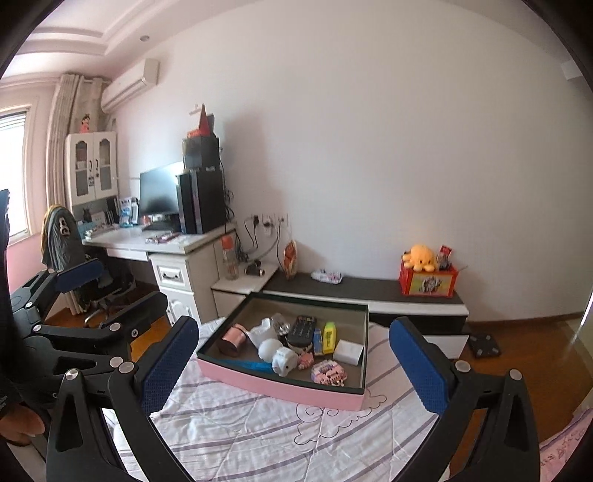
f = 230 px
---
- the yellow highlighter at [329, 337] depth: 422 mm.
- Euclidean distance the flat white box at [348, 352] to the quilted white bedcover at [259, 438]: 219 mm.
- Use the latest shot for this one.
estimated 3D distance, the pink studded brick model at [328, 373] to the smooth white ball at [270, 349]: 107 mm.
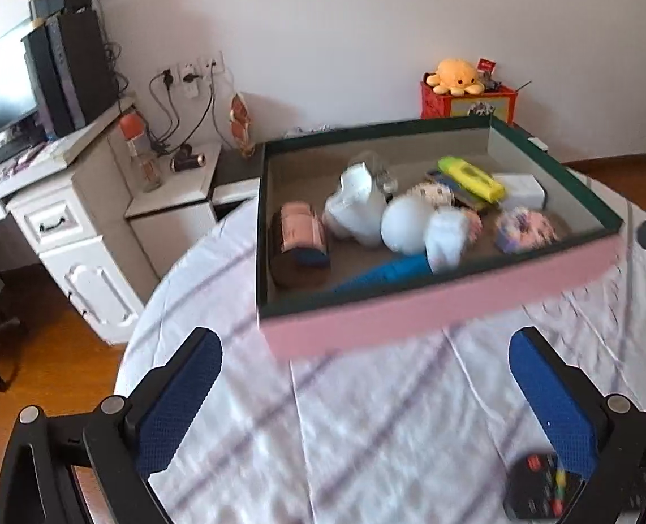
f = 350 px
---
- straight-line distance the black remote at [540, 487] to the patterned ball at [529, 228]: 204 mm.
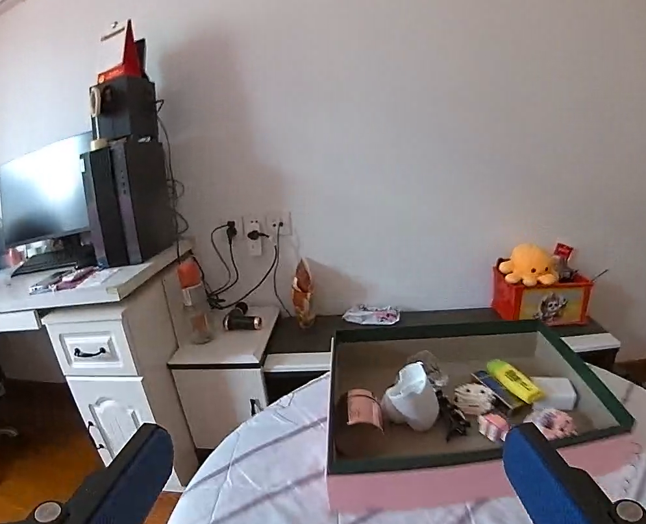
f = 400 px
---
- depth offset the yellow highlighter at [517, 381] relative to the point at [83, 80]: -907 mm.
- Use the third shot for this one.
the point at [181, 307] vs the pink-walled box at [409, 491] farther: The point at [181, 307].
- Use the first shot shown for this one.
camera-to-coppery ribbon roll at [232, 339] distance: 399 mm.
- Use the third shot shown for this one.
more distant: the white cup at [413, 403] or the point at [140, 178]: The point at [140, 178].
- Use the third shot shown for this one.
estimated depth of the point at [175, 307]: 1206 mm.
